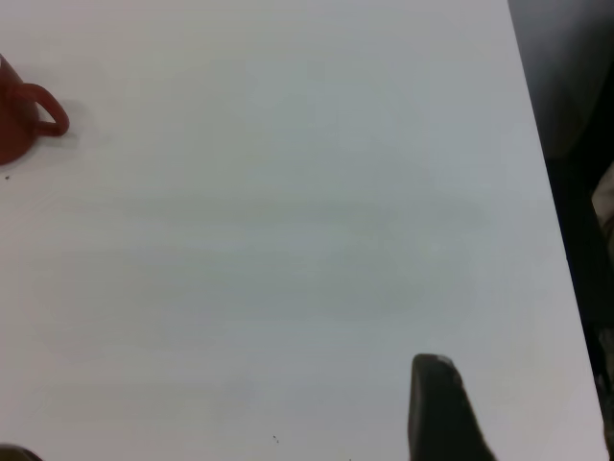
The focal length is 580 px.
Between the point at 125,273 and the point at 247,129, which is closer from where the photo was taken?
the point at 125,273

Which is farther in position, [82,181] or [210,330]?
[82,181]

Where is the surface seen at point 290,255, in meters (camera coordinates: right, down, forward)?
(-0.010, 0.018, 0.523)

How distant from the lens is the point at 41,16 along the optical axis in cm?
67.3

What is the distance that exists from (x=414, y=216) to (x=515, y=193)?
10.0 centimetres

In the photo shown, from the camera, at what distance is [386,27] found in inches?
26.10

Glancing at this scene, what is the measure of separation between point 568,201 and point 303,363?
0.62 metres

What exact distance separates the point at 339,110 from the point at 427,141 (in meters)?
0.10

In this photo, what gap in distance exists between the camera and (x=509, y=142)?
58.3 centimetres

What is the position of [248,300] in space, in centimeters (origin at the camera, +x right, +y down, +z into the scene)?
(-4.5, 5.6, 50.2)

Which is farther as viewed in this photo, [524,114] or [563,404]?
[524,114]

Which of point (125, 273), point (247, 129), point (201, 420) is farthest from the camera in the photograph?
point (247, 129)

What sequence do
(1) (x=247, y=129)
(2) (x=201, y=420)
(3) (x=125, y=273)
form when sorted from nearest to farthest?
(2) (x=201, y=420) → (3) (x=125, y=273) → (1) (x=247, y=129)

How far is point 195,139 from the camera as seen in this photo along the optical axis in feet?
1.92

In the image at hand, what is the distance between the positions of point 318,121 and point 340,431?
0.31m

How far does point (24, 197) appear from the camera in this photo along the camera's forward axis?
0.55 metres

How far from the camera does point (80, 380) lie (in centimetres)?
46.9

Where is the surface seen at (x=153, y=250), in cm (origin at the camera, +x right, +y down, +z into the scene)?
(-13.4, 1.3, 52.6)

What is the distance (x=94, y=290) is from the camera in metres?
0.51

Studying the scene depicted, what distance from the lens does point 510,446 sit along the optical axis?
444 mm

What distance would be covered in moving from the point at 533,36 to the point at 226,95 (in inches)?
25.49

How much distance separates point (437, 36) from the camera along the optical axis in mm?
656

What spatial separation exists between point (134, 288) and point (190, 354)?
0.08m
